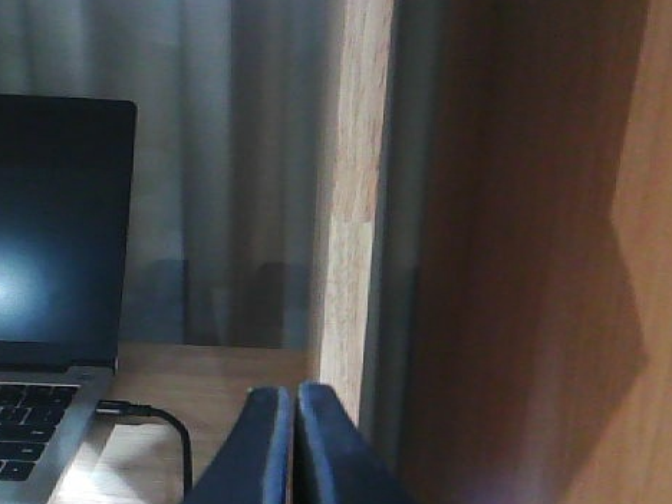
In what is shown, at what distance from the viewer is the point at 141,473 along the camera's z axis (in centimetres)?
43.5

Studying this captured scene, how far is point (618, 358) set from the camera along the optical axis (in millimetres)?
362

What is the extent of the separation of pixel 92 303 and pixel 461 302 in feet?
0.991

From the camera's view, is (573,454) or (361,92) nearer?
(361,92)

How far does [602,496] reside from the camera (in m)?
0.376

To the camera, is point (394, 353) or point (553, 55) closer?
point (553, 55)

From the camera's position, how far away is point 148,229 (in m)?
0.679

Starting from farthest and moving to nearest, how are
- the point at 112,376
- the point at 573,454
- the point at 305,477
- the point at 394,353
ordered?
the point at 394,353, the point at 112,376, the point at 573,454, the point at 305,477

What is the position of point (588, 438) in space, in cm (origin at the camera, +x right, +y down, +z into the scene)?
(13.3, 9.9, 38.7)

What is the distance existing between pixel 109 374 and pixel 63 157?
0.172 meters

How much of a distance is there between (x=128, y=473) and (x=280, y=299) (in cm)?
31.1

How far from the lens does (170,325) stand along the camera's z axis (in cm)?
70.5

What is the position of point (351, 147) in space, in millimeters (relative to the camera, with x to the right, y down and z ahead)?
(6, -41, 278)

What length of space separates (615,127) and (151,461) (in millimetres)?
332

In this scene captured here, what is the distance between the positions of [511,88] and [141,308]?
40.5cm

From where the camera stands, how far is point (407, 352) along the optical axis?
742 millimetres

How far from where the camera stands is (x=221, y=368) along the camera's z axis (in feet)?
1.901

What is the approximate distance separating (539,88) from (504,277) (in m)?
0.128

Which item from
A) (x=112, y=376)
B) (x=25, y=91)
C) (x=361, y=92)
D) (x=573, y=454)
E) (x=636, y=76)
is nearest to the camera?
(x=361, y=92)

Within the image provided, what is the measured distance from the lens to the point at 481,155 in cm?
56.8

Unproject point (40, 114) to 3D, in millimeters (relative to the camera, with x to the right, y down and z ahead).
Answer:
(-231, -108, 548)

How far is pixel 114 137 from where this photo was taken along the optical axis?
1.819ft
